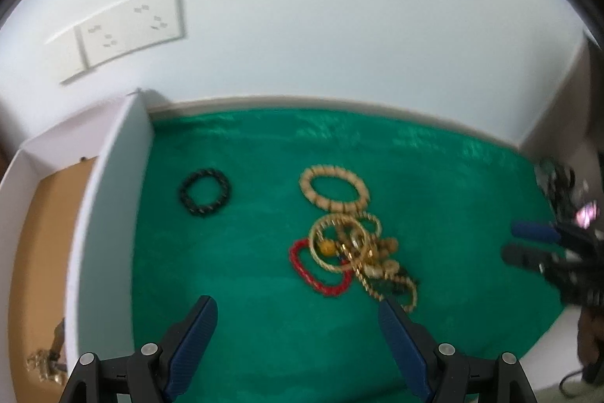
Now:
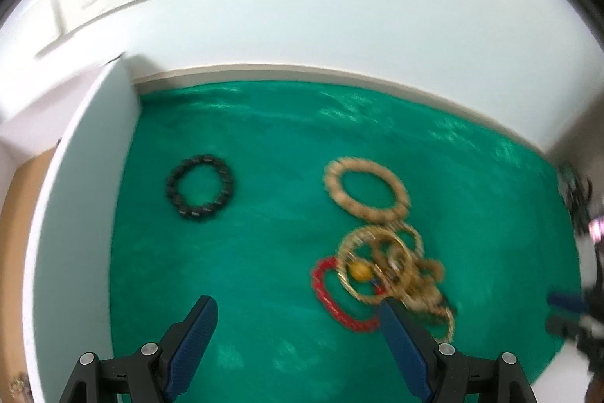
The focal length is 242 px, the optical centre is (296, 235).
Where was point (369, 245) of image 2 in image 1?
[334, 229]
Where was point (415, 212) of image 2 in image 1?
[377, 204]
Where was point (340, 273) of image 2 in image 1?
[311, 250]
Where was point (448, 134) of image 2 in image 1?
[412, 140]
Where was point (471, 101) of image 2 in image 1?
[433, 109]
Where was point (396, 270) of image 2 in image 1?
[357, 246]
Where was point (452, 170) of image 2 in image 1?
[414, 170]
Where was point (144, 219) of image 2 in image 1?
[161, 217]
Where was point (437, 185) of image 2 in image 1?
[399, 182]
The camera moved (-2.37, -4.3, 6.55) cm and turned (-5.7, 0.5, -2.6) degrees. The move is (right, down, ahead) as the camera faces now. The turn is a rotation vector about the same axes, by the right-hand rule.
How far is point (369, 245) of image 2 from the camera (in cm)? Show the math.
Same point in image 1: (334, 229)
Lens distortion: small
Corrected for the turn = (334, 229) rotated by (5.7, -0.5, 2.6) degrees = (333, 207)
Shift in y = 207 − 245 = -38 px
Pixels from centre = 207 − 235 = -28 px
Depth = (focal length × move down − pixels from centre × move ahead) ÷ shift = (242 × (-4.3) − (-28) × 6.55) ÷ (-38) = (-1040.6 − (-183.4)) ÷ (-38) = -857.2 ÷ (-38) = 22.6 cm
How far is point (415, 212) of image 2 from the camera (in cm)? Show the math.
Same point in image 1: (377, 204)
Lens distortion: too large to triangulate
Estimated depth ≈ 25.0 cm
